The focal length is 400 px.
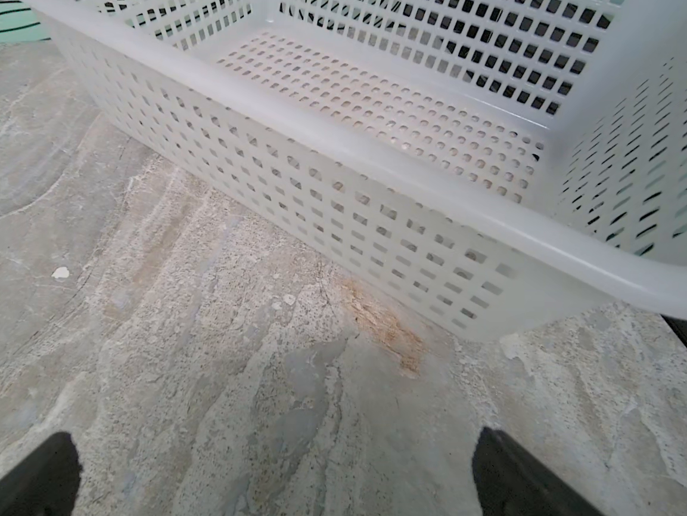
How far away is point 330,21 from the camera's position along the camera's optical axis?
0.339m

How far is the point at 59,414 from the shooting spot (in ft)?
0.516

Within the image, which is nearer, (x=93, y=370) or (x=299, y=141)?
(x=299, y=141)

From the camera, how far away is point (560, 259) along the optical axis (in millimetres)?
112

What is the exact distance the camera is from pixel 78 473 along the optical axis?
0.092m

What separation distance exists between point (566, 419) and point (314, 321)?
117 millimetres

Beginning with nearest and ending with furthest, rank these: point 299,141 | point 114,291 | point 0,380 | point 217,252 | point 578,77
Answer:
point 299,141
point 0,380
point 114,291
point 217,252
point 578,77

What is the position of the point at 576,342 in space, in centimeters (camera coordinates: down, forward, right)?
(3.8, 22.9, 11.2)

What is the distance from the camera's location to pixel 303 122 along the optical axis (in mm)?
124

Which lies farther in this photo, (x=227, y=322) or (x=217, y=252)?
(x=217, y=252)

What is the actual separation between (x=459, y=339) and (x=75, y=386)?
18.1 centimetres

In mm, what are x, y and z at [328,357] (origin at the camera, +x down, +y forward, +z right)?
(43, 197, -9)

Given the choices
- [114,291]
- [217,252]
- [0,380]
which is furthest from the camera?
[217,252]

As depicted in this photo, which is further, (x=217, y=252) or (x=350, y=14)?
(x=350, y=14)

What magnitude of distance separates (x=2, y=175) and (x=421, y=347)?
10.59 inches

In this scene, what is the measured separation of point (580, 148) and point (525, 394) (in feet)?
0.524

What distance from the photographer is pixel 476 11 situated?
0.287 m

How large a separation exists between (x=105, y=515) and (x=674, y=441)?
0.785 ft

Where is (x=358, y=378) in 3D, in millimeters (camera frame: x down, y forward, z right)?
(51, 195, 5)

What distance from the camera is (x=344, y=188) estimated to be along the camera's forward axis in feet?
0.510

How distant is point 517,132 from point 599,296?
21.4 cm

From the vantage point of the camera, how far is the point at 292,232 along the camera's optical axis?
0.218 meters

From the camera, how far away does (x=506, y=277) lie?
0.147m
